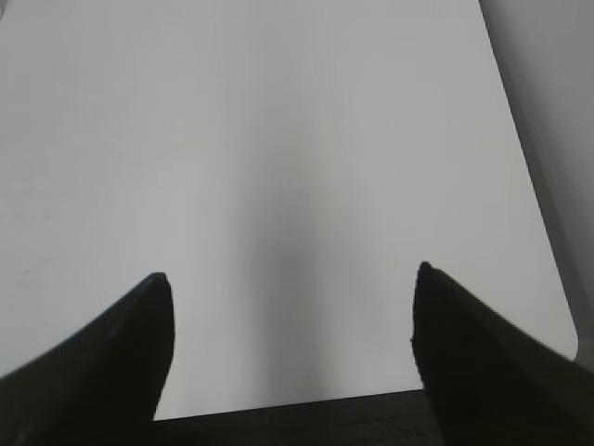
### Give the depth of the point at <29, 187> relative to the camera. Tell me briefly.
Depth: 39.0 cm.

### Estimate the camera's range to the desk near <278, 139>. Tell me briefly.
42.9 cm.

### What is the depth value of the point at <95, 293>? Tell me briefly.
36.6 cm from the camera.

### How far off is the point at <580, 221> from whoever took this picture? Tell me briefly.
42.1 cm.

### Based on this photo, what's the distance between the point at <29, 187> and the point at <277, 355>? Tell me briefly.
About 25.2 cm apart.

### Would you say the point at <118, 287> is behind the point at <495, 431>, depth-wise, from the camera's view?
yep

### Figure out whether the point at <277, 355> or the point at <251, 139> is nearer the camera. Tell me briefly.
Pretty sure it's the point at <277, 355>.

